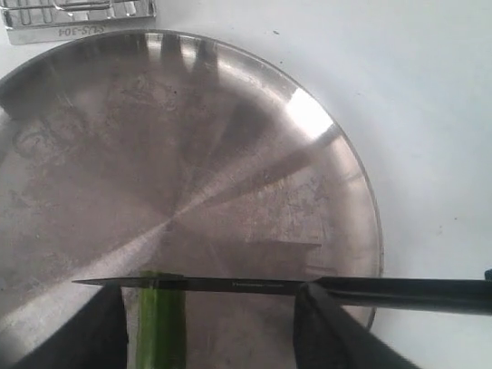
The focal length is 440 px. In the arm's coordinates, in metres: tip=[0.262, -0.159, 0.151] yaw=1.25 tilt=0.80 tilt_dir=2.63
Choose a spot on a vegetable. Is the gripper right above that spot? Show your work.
Vegetable: pixel (161, 348)
Going straight down, the gripper lands at: (161, 354)
Error right in the image ≈ 0.000 m
Error up in the image ≈ 0.002 m
Image right, in the arm's axes = (cos(yaw), sin(yaw)) = (cos(1.25), sin(1.25)) = (0.315, 0.949)
Image up, in the arm's axes = (-sin(yaw), cos(yaw)) = (-0.949, 0.315)
Move = error right × image right + error up × image up = 0.000 × (0.315, 0.949) + 0.002 × (-0.949, 0.315) = (-0.002, 0.001) m
Target = tip + move = (0.262, -0.159) + (-0.002, 0.001) = (0.260, -0.158) m
Length of the move = √((-0.002)² + 0.001²) = 0.002 m
Lined up (within 0.02 m)? 0.002 < 0.02, so yes
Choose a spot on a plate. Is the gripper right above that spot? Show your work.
Plate: pixel (25, 127)
Going straight down, the gripper lands at: (161, 354)
Error right in the image ≈ -0.088 m
Error up in the image ≈ 0.134 m
Image right, in the arm's axes = (cos(yaw), sin(yaw)) = (cos(1.25), sin(1.25)) = (0.315, 0.949)
Image up, in the arm's axes = (-sin(yaw), cos(yaw)) = (-0.949, 0.315)
Move = error right × image right + error up × image up = -0.088 × (0.315, 0.949) + 0.134 × (-0.949, 0.315) = (-0.155, -0.041) m
Target = tip + move = (0.262, -0.159) + (-0.155, -0.041) = (0.107, -0.200) m
Length of the move = √((-0.155)² + (-0.041)²) = 0.160 m
Lined up (within 0.02 m)? 0.160 ≥ 0.02, so no
